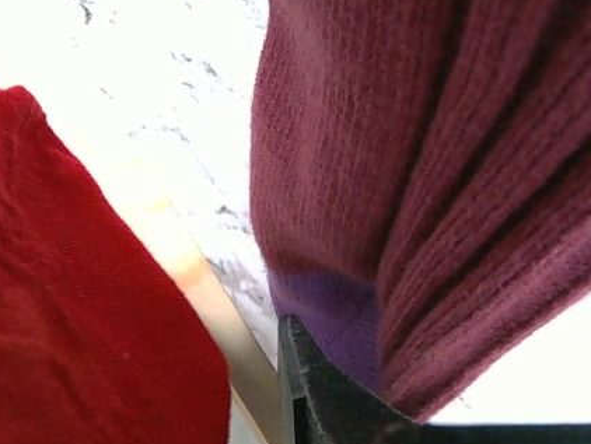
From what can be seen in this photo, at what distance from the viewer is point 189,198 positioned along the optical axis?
198 millimetres

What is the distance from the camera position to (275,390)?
180 mm

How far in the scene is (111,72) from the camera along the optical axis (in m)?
0.21

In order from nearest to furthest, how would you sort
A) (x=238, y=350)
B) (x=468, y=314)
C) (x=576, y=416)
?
(x=468, y=314)
(x=238, y=350)
(x=576, y=416)

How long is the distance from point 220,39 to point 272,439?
0.500 ft

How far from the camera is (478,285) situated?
96 mm

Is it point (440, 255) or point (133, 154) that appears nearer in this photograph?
point (440, 255)

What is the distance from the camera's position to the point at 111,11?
21.6 cm

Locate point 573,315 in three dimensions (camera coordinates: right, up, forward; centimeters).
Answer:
(10.7, -3.6, 21.5)

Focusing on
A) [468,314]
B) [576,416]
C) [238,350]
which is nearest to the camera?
[468,314]

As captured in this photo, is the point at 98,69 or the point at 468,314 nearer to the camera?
the point at 468,314

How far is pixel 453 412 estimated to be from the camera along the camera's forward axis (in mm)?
193

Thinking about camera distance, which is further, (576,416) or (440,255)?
(576,416)

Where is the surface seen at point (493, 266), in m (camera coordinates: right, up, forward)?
(0.033, -0.008, 0.092)

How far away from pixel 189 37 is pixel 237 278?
99mm

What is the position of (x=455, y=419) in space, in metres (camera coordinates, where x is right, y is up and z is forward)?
(0.056, -0.070, 0.193)

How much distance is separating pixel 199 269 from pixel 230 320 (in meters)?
0.02

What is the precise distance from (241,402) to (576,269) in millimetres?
121

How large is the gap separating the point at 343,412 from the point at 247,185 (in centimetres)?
13.4

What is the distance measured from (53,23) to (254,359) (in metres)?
0.15

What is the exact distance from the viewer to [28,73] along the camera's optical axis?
0.20 m

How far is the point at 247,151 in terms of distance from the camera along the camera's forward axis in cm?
20.9

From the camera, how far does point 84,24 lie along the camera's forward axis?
211 millimetres
